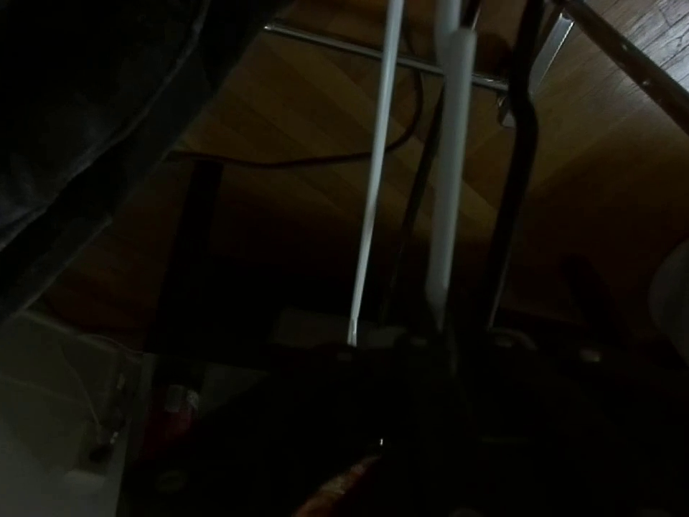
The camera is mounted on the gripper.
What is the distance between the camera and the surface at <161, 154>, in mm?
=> Approximately 497 mm
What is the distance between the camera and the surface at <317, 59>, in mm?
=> Approximately 854 mm
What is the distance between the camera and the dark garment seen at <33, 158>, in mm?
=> Approximately 281 mm
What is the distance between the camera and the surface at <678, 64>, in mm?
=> Approximately 918 mm
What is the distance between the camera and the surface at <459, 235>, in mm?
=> Approximately 1102 mm
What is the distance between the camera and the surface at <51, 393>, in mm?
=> Approximately 1121 mm
